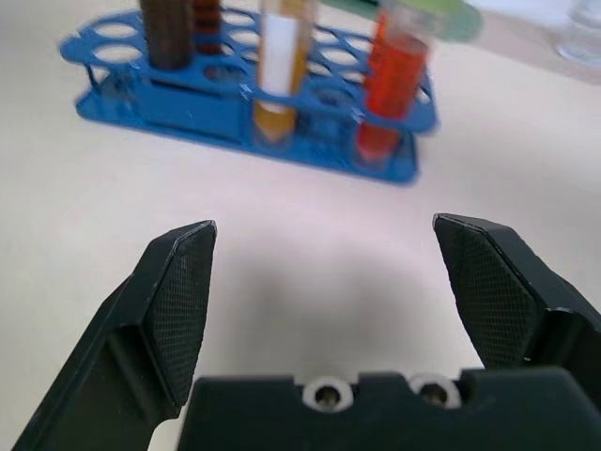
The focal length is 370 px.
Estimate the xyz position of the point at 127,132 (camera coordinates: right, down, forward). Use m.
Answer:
(-0.113, -0.062, 0.249)

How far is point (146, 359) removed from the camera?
0.064 metres

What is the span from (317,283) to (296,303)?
16 millimetres

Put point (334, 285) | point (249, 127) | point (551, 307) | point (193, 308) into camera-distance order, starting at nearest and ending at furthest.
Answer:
point (551, 307), point (193, 308), point (334, 285), point (249, 127)

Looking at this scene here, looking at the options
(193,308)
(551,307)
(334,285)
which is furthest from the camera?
(334,285)

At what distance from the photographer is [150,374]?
0.215ft

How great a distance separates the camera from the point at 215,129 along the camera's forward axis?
0.240 meters

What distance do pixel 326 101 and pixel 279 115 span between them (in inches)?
1.21

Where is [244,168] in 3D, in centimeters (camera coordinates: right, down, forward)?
(-3.3, -3.6, 24.1)

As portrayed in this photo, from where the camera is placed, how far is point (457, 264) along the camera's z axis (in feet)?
0.299

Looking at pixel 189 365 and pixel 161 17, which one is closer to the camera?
pixel 189 365

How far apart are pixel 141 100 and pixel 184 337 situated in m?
0.203

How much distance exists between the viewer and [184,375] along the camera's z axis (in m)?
0.075

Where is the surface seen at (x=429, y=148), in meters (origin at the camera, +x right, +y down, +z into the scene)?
(0.102, -0.058, 0.283)

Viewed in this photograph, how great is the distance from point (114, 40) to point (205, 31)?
0.060 m

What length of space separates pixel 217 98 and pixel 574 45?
0.484 meters

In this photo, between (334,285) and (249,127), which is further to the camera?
(249,127)

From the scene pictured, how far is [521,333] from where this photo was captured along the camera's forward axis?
0.217ft

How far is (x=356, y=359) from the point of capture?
0.522 feet

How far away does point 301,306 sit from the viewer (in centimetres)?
17.5

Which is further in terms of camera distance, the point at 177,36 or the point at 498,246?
the point at 177,36

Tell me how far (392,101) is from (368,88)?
0.054ft

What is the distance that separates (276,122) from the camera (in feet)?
0.784
